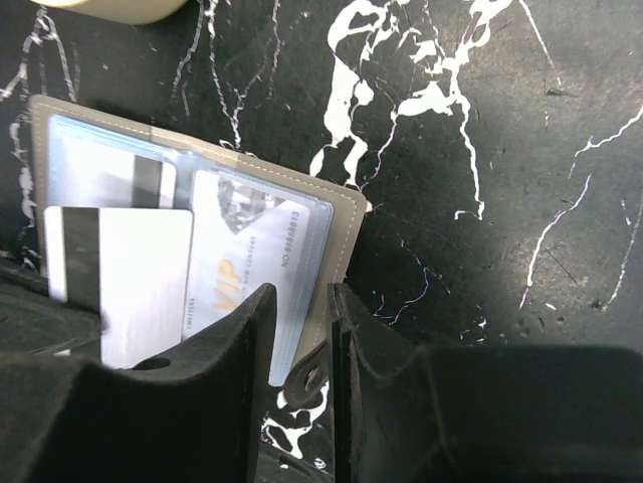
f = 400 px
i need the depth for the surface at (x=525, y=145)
0.136 meters

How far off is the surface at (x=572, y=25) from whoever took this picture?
0.122 meters

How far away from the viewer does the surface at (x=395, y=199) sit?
0.156 meters

